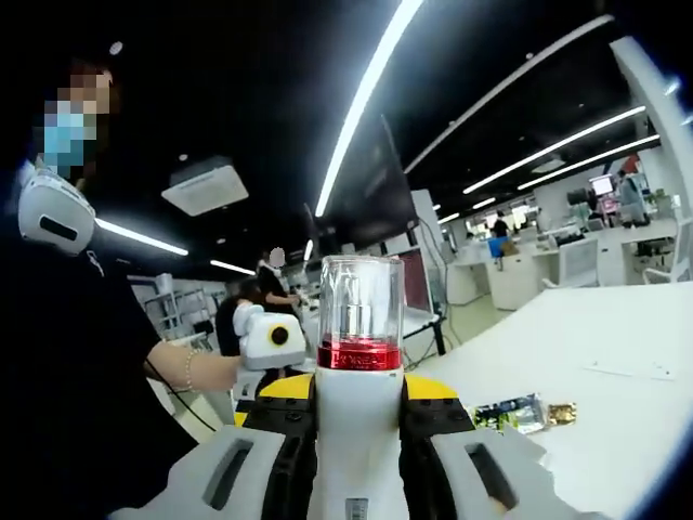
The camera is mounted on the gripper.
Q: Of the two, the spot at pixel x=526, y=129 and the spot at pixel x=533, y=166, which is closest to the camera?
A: Comparing how far the spot at pixel x=526, y=129 and the spot at pixel x=533, y=166 are from the camera, the nearer is the spot at pixel x=526, y=129.
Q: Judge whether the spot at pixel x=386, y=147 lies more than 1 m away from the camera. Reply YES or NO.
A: NO
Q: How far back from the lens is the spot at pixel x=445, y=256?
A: The distance from the camera to the spot at pixel x=445, y=256 is 4.09 m.
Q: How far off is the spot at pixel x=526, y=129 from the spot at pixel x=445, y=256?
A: distance from the spot at pixel x=445, y=256 to the spot at pixel x=526, y=129 is roughly 2.96 m
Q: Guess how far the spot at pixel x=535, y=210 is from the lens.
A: Along the camera's viewing axis, the spot at pixel x=535, y=210 is 4.35 m out.
